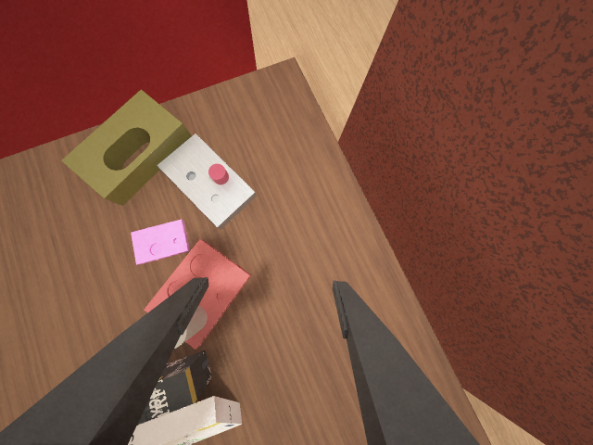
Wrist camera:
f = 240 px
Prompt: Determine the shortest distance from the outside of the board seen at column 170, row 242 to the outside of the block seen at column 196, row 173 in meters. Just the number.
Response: 0.029

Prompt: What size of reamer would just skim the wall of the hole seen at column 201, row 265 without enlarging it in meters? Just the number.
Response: 0.032

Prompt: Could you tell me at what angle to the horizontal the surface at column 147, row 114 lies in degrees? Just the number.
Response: 0

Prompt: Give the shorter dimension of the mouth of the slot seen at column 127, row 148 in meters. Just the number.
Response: 0.039

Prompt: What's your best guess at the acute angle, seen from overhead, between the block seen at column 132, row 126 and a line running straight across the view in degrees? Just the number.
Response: 50

